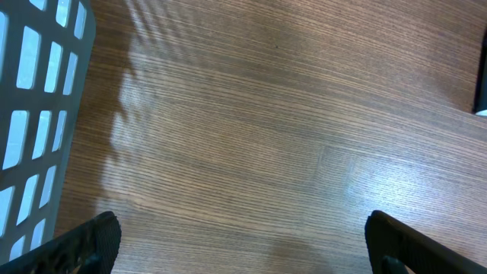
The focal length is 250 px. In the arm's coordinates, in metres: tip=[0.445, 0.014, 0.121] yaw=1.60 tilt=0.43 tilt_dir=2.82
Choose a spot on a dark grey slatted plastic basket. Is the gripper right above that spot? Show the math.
Dark grey slatted plastic basket: at (46, 26)
Going straight down, the gripper lands at: (220, 166)
Gap right in the image ≈ -0.099 m
Gap up in the image ≈ 0.091 m
Image right, in the arm's axes = (cos(yaw), sin(yaw)) = (cos(1.60), sin(1.60)) = (-0.029, 1.000)
Image up, in the arm's axes = (-sin(yaw), cos(yaw)) = (-1.000, -0.029)
Move = gap right × image right + gap up × image up = -0.099 × (-0.029, 1.000) + 0.091 × (-1.000, -0.029) = (-0.088, -0.102) m
New position = tip + move = (0.445, 0.014) + (-0.088, -0.102) = (0.357, -0.088) m
Distance to move = √((-0.088)² + (-0.102)²) = 0.135 m
Lined up (within 0.02 m)? 0.135 ≥ 0.02, so no
